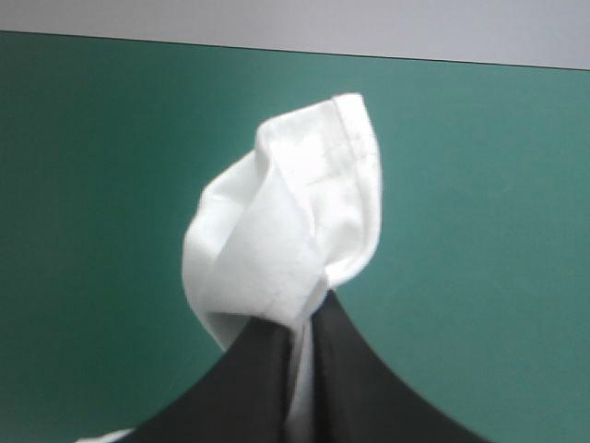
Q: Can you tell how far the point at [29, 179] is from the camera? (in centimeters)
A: It's about 40 centimeters away.
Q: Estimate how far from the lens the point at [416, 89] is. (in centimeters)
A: Roughly 45 centimeters.
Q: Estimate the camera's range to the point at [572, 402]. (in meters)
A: Maybe 0.30 meters.
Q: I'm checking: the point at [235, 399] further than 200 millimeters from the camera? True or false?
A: false
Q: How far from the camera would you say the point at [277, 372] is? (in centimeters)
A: Around 8 centimeters.
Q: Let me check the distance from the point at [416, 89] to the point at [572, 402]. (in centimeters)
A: Looks like 29 centimeters.
